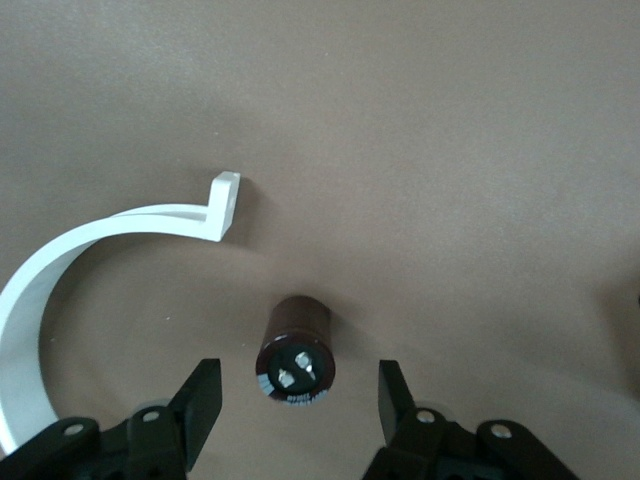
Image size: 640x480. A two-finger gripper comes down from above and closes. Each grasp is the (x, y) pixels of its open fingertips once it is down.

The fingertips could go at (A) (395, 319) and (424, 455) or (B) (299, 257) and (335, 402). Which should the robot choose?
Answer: B

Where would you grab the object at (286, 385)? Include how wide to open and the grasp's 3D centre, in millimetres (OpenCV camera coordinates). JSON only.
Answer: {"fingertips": [[243, 328], [358, 343]], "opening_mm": 50, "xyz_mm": [-10, 40, 168]}

